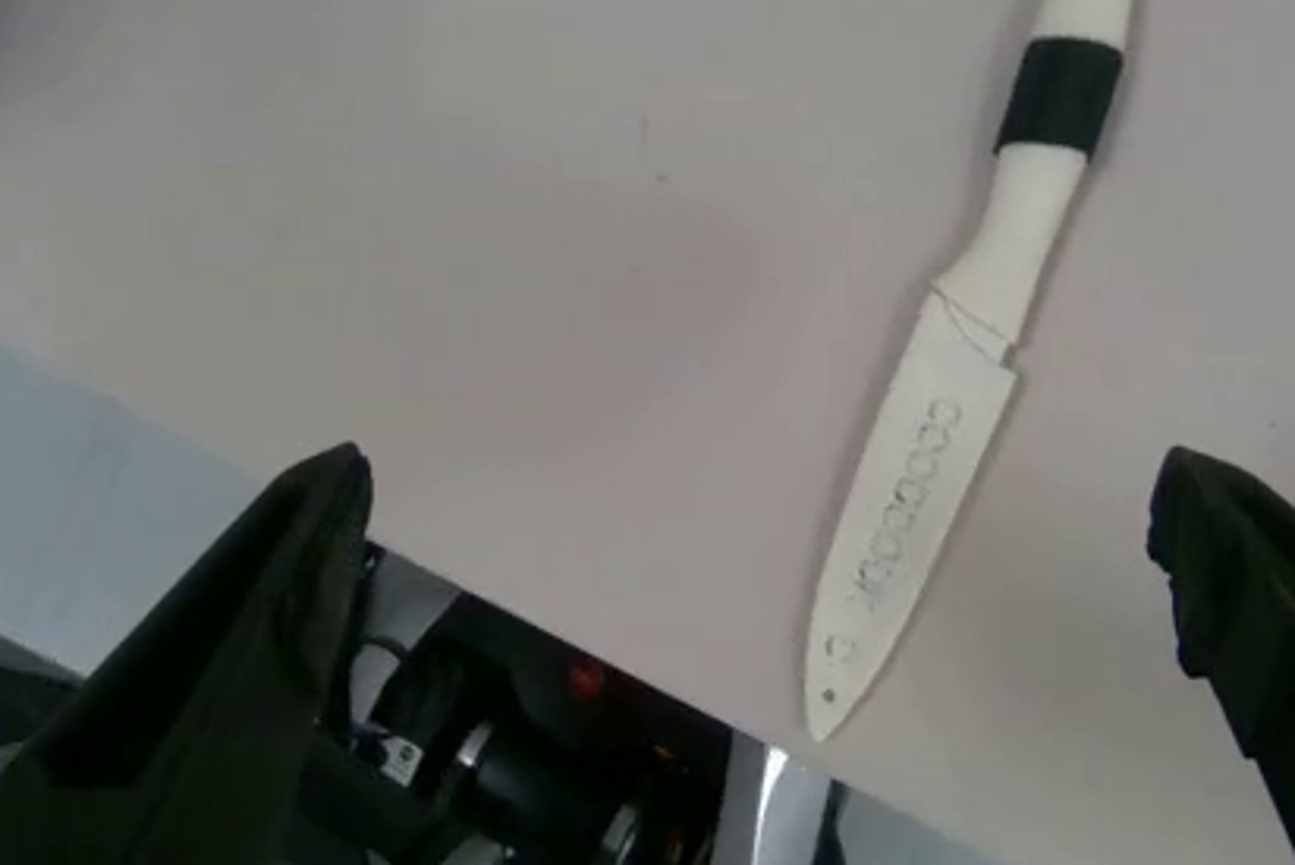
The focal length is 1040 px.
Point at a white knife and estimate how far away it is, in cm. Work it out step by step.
Location: (957, 379)
Edges: (919, 319), (1009, 355)
Size in pixels = sqrt((1009 - 919)^2 + (355 - 319)^2) = 97 px
Actual size ≈ 2.3 cm
Distance = focal length * actual size / size in pixels = 1040 * 2.3 / 97 = 24.7 cm
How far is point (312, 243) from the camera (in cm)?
29.0
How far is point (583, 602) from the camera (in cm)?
27.8
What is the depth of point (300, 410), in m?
0.295
